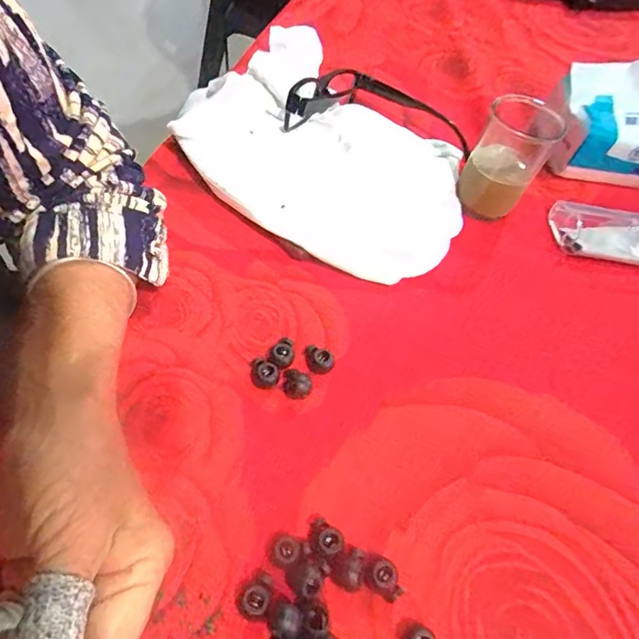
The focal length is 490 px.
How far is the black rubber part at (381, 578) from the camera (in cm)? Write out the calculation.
Opposite edges: (385, 557), (385, 600)
Actual span: about 2.1 cm
Span in pixels = 600 - 557 = 43 px
Distance = focal length * actual span / span in pixels = 490 * 2.1 / 43 = 23.9 cm
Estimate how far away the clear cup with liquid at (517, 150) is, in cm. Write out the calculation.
Opposite edges: (542, 100), (465, 213)
Actual span: about 10.4 cm
Span in pixels = sqrt((542 - 465)^2 + (213 - 100)^2) = 137 px
Distance = focal length * actual span / span in pixels = 490 * 10.4 / 137 = 37.2 cm
